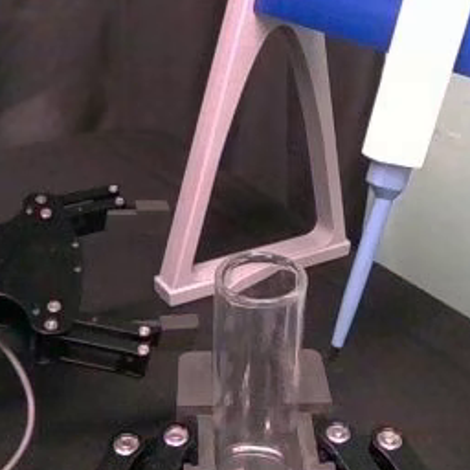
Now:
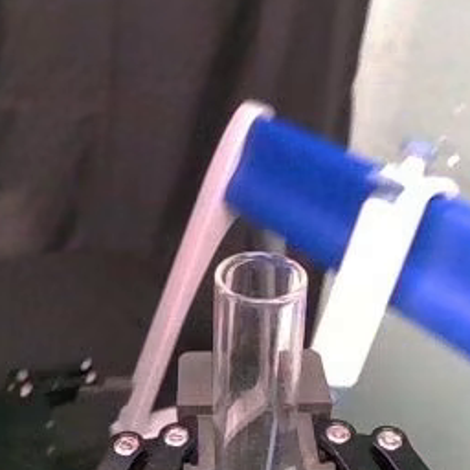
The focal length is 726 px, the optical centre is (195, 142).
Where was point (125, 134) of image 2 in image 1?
[147, 0]
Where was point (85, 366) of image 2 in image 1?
[113, 189]
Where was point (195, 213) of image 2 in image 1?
[224, 29]
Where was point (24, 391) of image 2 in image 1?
[45, 214]
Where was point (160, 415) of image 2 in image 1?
[203, 271]
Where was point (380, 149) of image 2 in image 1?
out of view
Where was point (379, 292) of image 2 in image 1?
[443, 48]
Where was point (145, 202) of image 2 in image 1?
[176, 74]
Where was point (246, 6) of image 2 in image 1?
out of view
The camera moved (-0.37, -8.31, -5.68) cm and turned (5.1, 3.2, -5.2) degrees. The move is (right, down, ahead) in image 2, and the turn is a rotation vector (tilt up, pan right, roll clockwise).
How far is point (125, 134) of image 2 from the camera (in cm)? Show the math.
Match in image 1: (147, 0)
Lens distortion: small
With the camera's turn undone = (147, 0) rotated by (-5.1, -3.2, 5.2) degrees = (117, 60)
Parallax in y = 60 − 134 = -74 px
Pixels from centre = 60 − 142 = -82 px
Depth = (focal length × move down − pixels from centre × move ahead) ÷ parallax = (726 × (-8.31) − (-82) × (-5.68)) ÷ (-74) = (-6033.06 − 465.76) ÷ (-74) = -6498.82 ÷ (-74) = 87.8 cm
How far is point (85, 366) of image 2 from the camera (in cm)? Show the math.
Match in image 1: (113, 189)
Lens distortion: small
With the camera's turn undone = (113, 189) rotated by (-5.1, -3.2, 5.2) degrees = (64, 245)
Parallax in y = 245 − 366 = -121 px
Pixels from centre = 245 − 142 = 103 px
Depth = (focal length × move down − pixels from centre × move ahead) ÷ parallax = (726 × (-8.31) − 103 × (-5.68)) ÷ (-121) = (-6033.06 − (-585.04)) ÷ (-121) = -5448.02 ÷ (-121) = 45.0 cm
